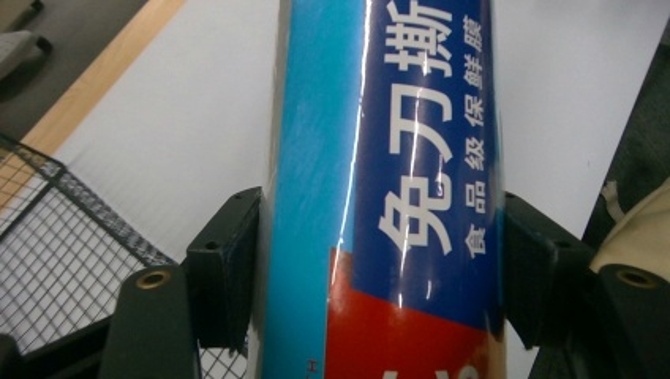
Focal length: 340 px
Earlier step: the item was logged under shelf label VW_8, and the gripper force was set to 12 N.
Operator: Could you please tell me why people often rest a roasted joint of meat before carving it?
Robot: Resting lets the juices settle so that less of them run out when the meat is cut.
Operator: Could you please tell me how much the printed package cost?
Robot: Sorry, I can't tell from the photo.
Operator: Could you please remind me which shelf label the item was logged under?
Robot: The item was logged under shelf label VW_8.
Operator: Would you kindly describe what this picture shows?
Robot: A shiny blue and red package with white Chinese characters sits between two black gripper fingers above a white surface, with a dark mesh item at the lower left.
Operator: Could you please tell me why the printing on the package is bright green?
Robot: The large printed characters on the package are actually white, not green.
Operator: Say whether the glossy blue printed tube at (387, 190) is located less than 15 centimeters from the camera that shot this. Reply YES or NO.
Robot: YES
